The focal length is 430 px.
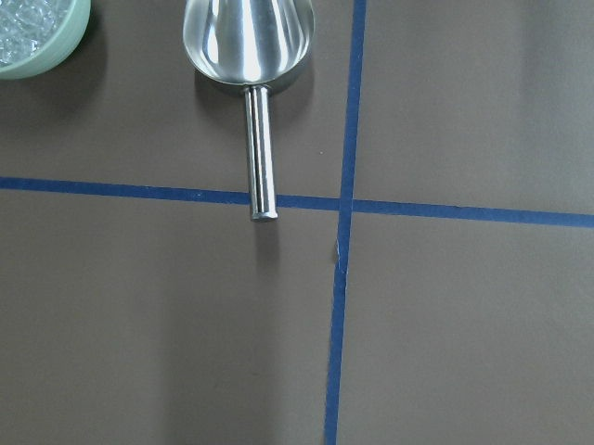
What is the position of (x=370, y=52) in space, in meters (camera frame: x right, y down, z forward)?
(0.059, -0.137, 0.349)

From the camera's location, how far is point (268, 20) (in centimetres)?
32.9

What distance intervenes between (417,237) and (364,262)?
46mm

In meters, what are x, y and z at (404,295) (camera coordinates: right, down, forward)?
(0.084, 0.059, 0.340)

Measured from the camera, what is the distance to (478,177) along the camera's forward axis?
13.45 inches

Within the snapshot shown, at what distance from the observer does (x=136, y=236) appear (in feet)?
1.145

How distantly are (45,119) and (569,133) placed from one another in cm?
42.7

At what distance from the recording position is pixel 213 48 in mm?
323

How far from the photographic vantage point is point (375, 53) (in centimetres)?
34.9

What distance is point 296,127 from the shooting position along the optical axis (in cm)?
34.8

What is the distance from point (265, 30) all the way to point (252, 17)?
15 mm

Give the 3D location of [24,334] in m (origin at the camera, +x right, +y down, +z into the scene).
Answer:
(-0.223, 0.092, 0.348)

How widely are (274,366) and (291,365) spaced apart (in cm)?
1.4

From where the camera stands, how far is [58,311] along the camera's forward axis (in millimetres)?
348

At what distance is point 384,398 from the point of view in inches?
13.24

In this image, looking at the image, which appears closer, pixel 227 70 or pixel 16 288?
pixel 227 70

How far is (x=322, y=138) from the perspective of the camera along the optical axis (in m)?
0.347

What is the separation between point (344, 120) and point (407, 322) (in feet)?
0.553

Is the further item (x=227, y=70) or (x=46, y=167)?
(x=46, y=167)

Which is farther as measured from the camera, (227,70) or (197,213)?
(197,213)

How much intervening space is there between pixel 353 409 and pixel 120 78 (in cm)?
32.8
